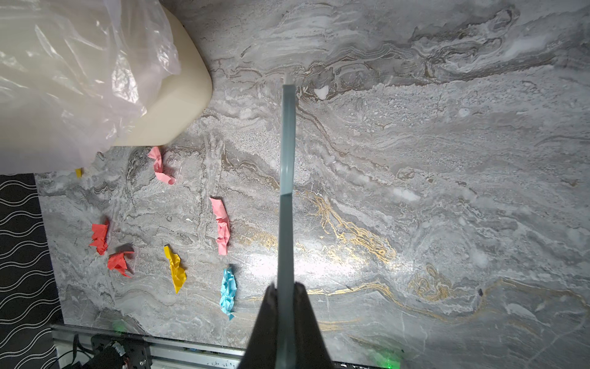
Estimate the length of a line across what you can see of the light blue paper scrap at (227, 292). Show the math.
Physical span ~ 8.0 cm
Edge pixels: (225, 313), (230, 267)
Apparent span = sqrt((230 - 225)**2 + (313 - 267)**2) = 46 px
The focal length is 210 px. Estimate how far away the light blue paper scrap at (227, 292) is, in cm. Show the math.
Depth = focal length * physical span / apparent span = 210 * 8.0 / 46 = 36.5 cm
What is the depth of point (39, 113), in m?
0.176
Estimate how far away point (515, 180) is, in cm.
24.3
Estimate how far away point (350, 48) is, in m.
0.289
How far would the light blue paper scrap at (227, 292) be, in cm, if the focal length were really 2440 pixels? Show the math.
Depth = focal length * physical span / apparent span = 2440 * 8.0 / 46 = 424.3 cm
